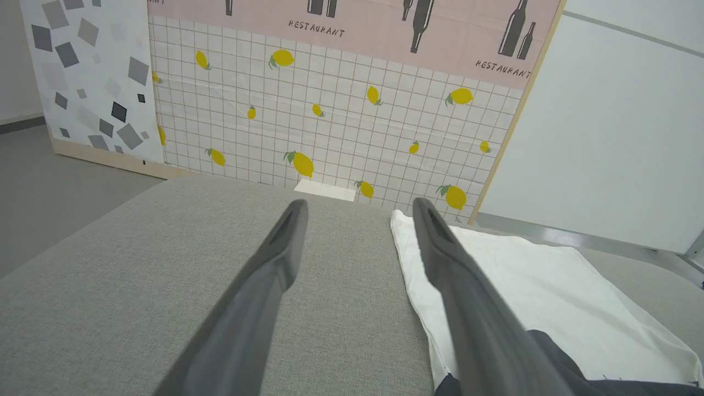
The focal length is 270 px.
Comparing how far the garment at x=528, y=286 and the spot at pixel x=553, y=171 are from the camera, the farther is the spot at pixel x=553, y=171.
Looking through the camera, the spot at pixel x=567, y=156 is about 107.2 centimeters away.
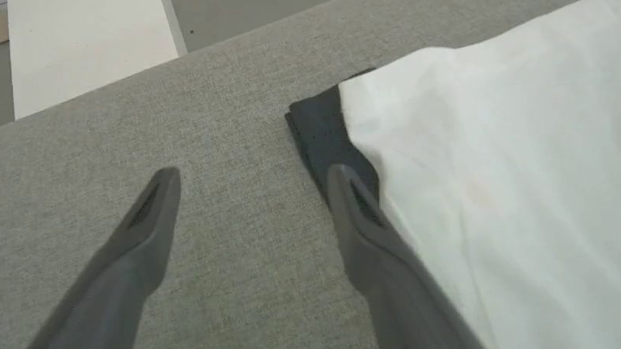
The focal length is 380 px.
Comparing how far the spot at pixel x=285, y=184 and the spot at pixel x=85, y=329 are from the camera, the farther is the spot at pixel x=285, y=184.
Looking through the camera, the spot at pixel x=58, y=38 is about 45.0 centimeters away.
